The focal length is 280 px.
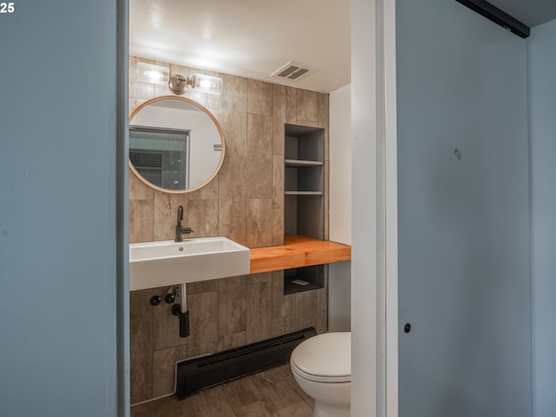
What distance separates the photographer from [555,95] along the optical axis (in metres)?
1.16

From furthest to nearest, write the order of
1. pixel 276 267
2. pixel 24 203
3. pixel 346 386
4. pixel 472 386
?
1. pixel 276 267
2. pixel 346 386
3. pixel 472 386
4. pixel 24 203

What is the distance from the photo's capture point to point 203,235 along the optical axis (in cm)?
205

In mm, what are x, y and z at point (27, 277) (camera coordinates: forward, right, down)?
(439, -380, 106)

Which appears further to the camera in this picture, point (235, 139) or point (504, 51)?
point (235, 139)

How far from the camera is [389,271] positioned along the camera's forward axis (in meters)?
0.83

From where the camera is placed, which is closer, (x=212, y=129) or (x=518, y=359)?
(x=518, y=359)

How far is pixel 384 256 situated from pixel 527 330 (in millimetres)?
933

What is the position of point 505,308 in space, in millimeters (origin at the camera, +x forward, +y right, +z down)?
(1124, 912, 400)

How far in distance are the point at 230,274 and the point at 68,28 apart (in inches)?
55.7

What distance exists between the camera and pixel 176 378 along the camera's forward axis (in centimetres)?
190

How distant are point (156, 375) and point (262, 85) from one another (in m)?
2.19

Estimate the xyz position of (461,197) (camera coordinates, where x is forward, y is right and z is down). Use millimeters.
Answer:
(967, 632, -36)

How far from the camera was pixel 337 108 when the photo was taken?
2.43 m

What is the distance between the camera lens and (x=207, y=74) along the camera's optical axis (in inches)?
80.5

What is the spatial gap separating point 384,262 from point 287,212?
195cm

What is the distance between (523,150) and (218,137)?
174 cm

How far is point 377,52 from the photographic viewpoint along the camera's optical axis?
837mm

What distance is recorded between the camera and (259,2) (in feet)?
4.26

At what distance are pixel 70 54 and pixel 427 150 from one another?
0.90 meters

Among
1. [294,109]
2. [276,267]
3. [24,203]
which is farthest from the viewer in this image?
[294,109]

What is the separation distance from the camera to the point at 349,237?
2290 mm

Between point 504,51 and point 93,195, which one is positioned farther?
point 504,51
